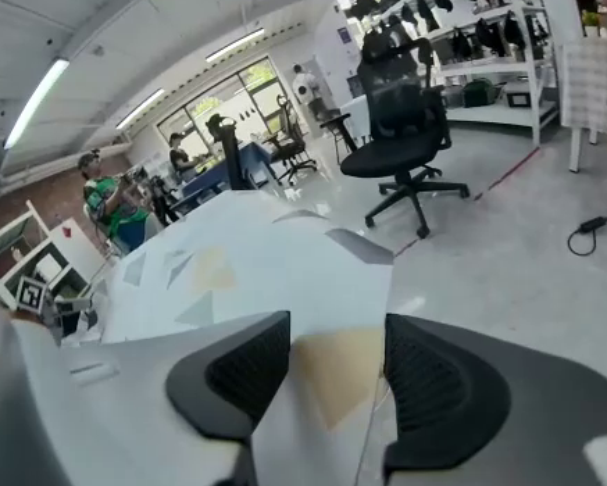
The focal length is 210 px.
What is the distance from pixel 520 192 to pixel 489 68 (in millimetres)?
1077

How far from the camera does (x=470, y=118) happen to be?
138.4 centimetres

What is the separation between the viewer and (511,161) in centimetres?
96.6

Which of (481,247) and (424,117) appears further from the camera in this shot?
(424,117)

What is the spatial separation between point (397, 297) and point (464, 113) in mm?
2060

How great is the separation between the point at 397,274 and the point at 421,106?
973mm

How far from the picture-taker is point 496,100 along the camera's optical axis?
1.298 m

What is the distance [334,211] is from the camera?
171.1 cm

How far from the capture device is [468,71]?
1.068m

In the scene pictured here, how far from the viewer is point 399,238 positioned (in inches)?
43.90

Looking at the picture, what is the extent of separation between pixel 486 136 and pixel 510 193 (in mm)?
960

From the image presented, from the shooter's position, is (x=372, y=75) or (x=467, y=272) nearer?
(x=467, y=272)

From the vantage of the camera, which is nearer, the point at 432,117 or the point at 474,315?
the point at 474,315

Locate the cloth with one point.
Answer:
[211, 271]

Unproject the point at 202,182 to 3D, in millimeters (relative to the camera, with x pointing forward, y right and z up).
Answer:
(1821, -943, 531)

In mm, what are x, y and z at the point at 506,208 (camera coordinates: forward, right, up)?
(803, 1071, 152)

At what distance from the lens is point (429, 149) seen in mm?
744

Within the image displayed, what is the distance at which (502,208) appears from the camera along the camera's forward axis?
2.682ft
